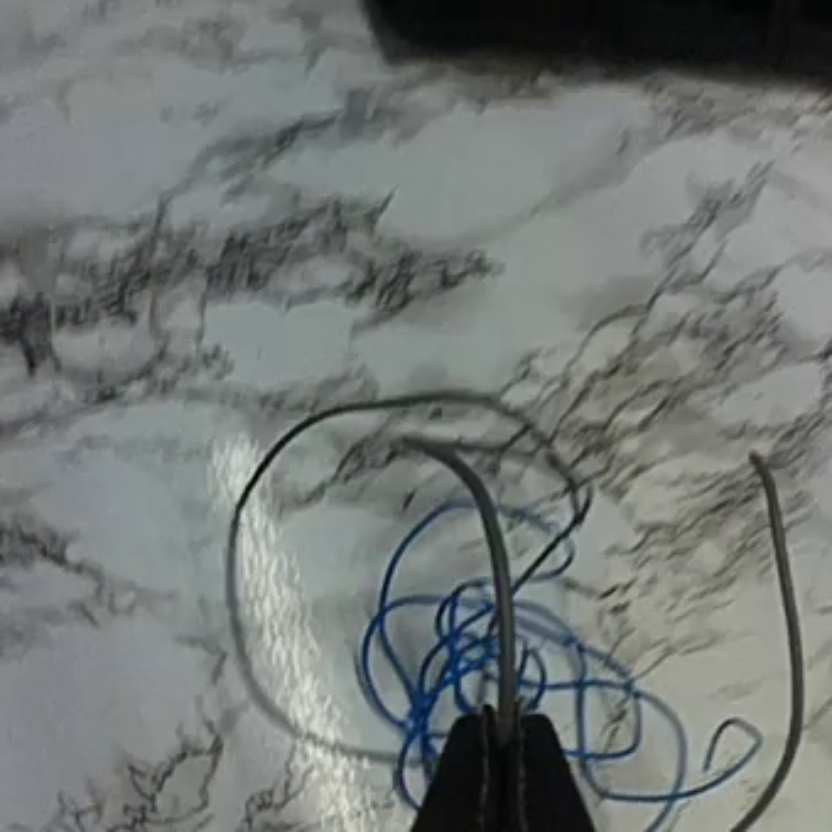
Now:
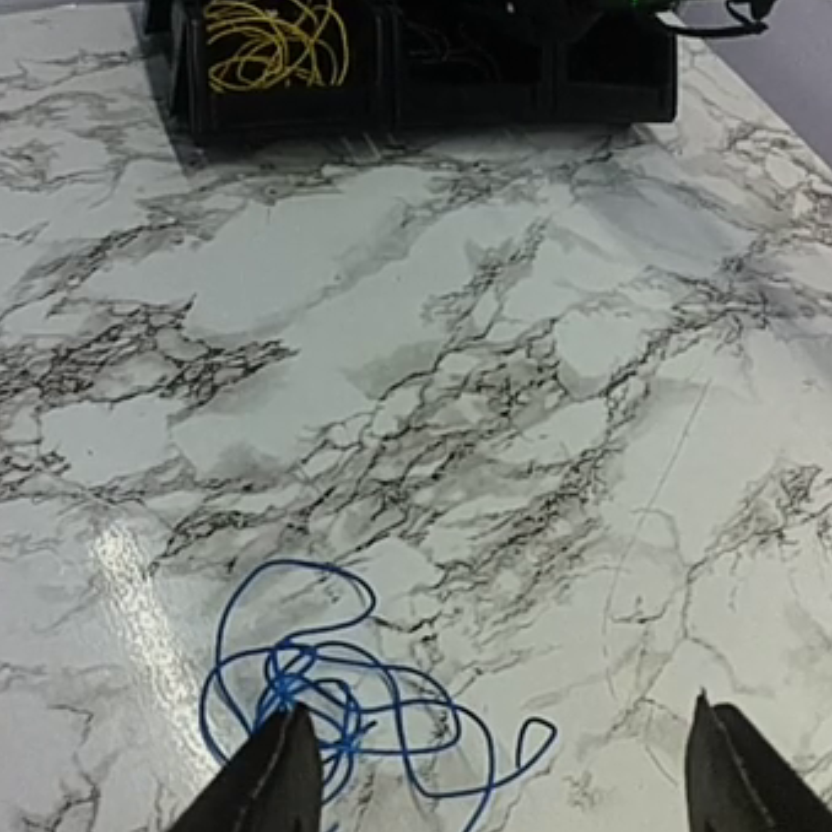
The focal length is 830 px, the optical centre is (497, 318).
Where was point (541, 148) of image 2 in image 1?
[763, 89]
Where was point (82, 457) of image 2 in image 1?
[248, 359]
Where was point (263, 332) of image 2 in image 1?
[467, 241]
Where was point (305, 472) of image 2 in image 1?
[502, 403]
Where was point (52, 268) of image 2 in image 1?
[234, 150]
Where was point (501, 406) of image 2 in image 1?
[717, 357]
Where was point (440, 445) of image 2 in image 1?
[650, 391]
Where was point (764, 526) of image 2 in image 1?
out of view
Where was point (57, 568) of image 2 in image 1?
[206, 481]
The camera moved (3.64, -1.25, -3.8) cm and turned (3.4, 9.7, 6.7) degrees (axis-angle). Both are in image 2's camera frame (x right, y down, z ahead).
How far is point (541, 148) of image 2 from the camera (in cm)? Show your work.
In image 1: (763, 89)
Lens distortion: too large to triangulate
Estimated depth ~ 56.6 cm
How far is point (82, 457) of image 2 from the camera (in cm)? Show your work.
In image 1: (248, 359)
Lens distortion: too large to triangulate
Estimated depth ~ 31.1 cm
